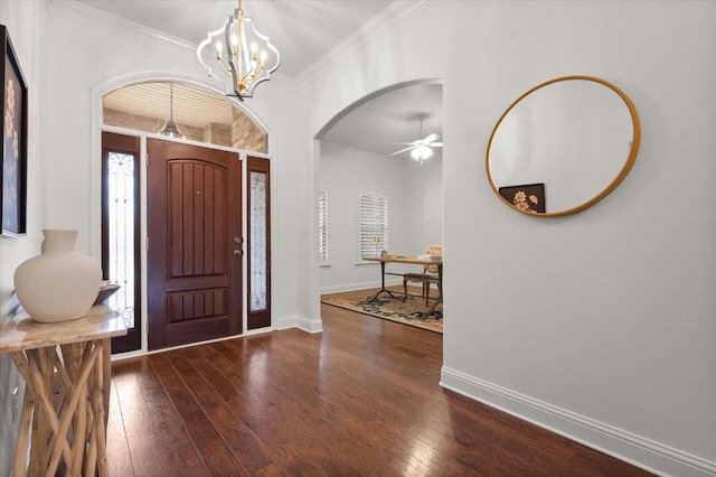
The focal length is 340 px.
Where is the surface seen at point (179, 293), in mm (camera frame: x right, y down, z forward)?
(-1823, 566, 3445)

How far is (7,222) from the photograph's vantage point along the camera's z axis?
1309 mm

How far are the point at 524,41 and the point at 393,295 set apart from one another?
4941mm

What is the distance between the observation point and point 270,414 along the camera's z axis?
2115 mm

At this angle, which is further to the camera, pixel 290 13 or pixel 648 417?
pixel 290 13

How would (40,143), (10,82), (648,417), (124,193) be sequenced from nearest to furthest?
1. (10,82)
2. (648,417)
3. (40,143)
4. (124,193)

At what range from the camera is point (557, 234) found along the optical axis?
1.95 m

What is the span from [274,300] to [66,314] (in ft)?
9.17

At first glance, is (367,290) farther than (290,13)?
Yes

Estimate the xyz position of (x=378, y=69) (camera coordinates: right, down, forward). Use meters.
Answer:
(0.19, -1.55, 3.11)

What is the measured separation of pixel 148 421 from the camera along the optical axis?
2.04 meters

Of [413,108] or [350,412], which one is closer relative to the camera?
[350,412]

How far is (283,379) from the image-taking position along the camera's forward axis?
2.65 m

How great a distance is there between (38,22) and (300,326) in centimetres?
354

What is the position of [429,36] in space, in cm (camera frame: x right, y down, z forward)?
(56, -158, 264)

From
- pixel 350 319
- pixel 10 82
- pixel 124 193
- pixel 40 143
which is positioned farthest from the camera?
pixel 350 319

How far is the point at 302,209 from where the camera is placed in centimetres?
418

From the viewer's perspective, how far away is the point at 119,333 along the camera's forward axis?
4.01 ft

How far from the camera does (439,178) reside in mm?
7379

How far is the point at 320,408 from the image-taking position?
2.20m

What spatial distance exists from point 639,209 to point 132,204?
3.86 m

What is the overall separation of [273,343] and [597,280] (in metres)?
2.93

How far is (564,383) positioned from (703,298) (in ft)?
2.57
